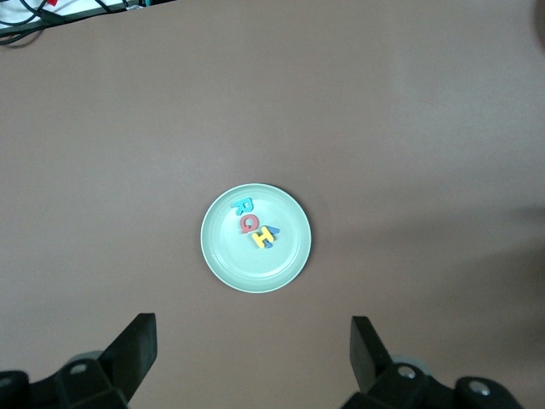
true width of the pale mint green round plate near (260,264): 20.0 centimetres.
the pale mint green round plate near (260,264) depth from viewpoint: 61.6 centimetres.
